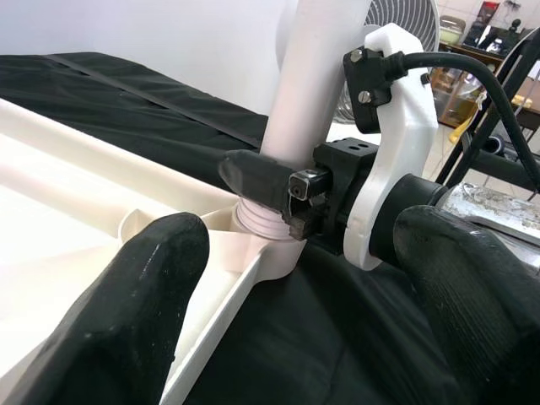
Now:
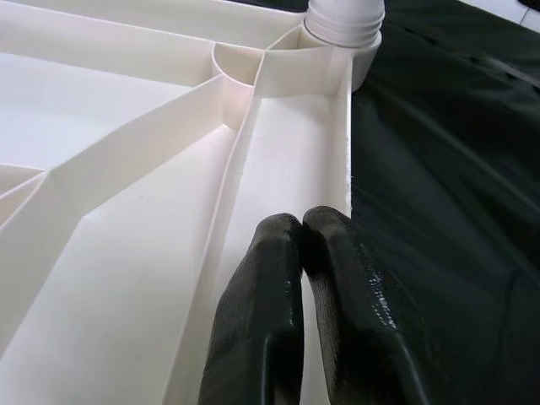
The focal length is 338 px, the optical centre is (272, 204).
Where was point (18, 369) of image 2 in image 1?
out of view
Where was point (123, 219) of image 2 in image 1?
out of view
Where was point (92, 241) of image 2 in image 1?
out of view
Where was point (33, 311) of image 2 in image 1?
out of view
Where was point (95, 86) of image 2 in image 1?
out of view
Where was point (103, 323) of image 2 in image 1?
out of view
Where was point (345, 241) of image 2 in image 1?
on the gripper
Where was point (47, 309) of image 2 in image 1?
out of view
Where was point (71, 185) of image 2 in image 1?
out of view
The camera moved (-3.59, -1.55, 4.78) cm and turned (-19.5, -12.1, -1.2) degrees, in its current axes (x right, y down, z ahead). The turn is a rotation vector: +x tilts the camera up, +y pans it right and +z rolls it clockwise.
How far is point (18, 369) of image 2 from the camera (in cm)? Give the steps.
Match in image 1: out of view, so can't triangulate
Depth by eye ~ 10.9 cm
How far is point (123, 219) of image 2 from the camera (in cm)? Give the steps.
Match in image 1: out of view, so can't triangulate
Depth by eye ~ 15.1 cm
